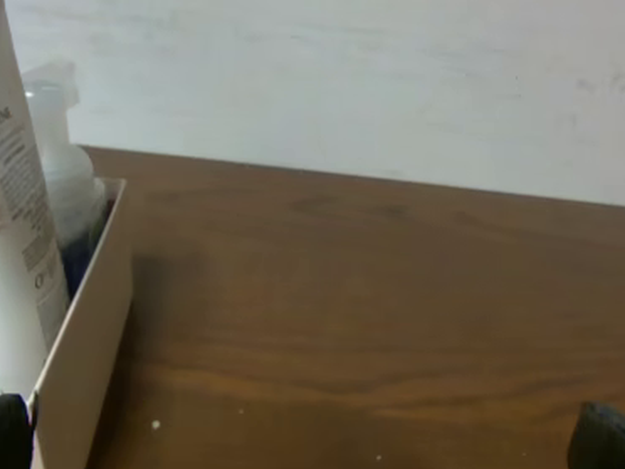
[request] Sideways adjustment for the bottle at x=74, y=187? No need to be exact.
[reply] 12 centimetres to the left
[request] How far in the gripper's pointing direction does the bottle at x=74, y=187 lie beyond the fingertips? No need to be exact.
[reply] 20 centimetres
